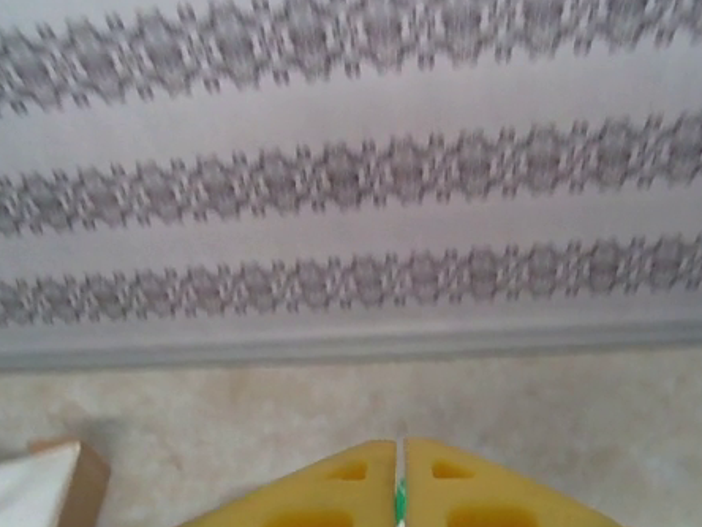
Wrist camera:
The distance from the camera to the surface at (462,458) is 8.4 cm.
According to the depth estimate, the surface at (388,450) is 8.7 cm from the camera.
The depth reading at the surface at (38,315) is 75.0 cm.
